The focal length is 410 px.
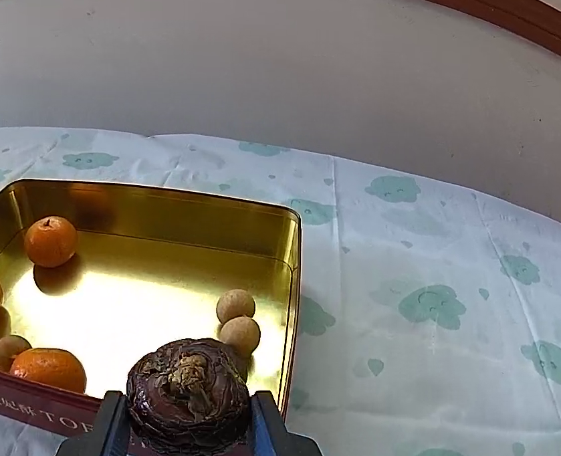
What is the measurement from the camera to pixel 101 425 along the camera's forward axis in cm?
8.5

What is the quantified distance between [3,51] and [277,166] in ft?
1.768

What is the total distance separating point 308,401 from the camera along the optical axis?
22.1 centimetres

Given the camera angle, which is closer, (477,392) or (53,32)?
(477,392)

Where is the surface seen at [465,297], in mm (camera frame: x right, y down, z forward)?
(160, 51, 323)

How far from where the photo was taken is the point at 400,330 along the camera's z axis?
0.279 m

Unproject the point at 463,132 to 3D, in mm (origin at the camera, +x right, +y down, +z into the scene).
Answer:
(282, -152, 574)

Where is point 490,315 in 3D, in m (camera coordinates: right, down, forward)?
(0.180, 0.063, 0.310)

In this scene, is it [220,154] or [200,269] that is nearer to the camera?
[200,269]

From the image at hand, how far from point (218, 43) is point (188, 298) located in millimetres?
420

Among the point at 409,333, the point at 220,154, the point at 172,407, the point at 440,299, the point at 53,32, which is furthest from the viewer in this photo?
the point at 53,32

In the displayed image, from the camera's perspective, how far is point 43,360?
6.72 inches

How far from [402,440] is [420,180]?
0.335 m

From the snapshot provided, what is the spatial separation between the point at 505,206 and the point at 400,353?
1.043 feet

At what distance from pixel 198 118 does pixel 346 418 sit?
0.510 m

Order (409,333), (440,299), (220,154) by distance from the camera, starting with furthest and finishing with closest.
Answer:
(220,154) → (440,299) → (409,333)

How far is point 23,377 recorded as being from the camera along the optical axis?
16.1 centimetres

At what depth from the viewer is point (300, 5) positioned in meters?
0.512

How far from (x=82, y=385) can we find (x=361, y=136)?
523 mm

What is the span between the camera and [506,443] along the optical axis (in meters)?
0.212

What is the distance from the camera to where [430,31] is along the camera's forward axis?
1.661 ft

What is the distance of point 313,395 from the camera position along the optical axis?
22.5cm

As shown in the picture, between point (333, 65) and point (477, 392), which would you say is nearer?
point (477, 392)
